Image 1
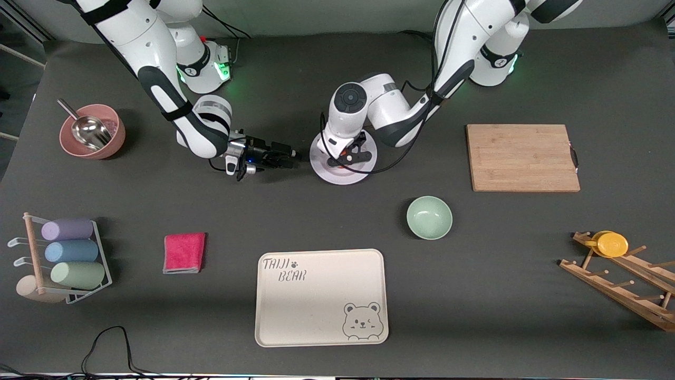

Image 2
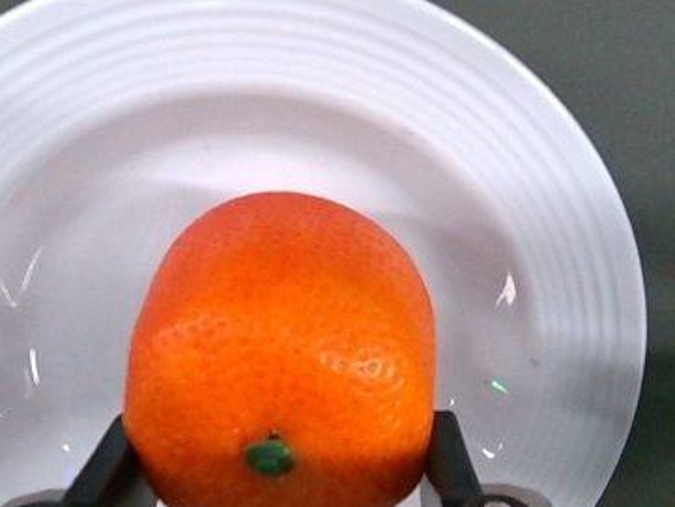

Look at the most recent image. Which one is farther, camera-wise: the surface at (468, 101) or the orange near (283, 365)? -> the surface at (468, 101)
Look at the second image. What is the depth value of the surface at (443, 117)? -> about 18.3 cm
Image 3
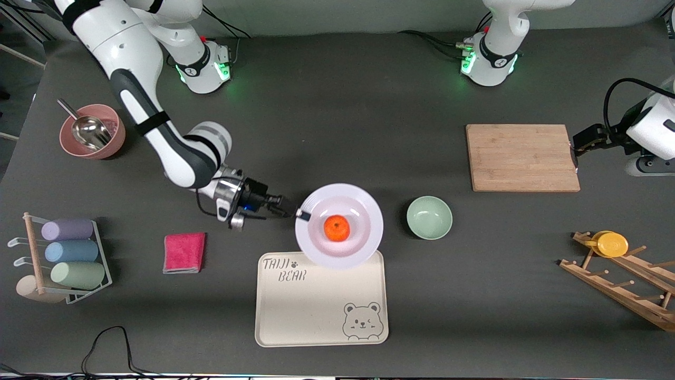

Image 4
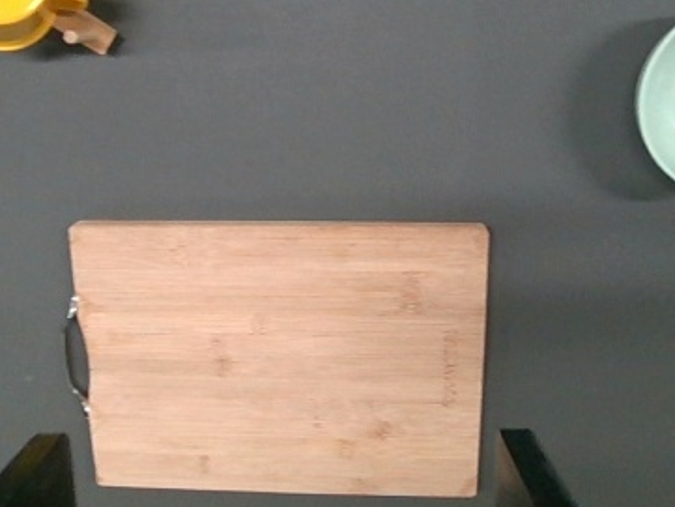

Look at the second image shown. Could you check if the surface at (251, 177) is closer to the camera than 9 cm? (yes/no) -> no
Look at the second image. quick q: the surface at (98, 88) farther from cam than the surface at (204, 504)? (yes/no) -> yes
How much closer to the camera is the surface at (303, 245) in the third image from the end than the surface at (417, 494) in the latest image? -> 49.0 cm
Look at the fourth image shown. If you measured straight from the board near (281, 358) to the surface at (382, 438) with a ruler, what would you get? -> about 11.0 cm
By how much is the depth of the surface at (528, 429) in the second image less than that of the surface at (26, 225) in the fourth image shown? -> 37.8 cm
